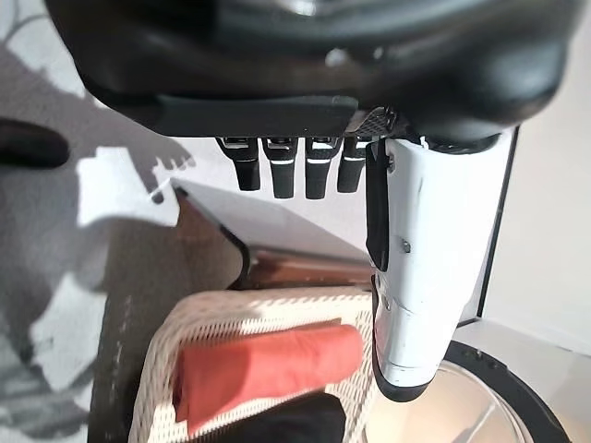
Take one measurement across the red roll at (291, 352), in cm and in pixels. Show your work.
Real span ≈ 21.4 cm
Edges: (174, 394), (358, 329)
Apparent span = √((358 - 174)² + (394 - 329)²) = 195 px
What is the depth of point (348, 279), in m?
0.394
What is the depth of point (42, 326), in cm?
45.7
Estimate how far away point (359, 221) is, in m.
0.916
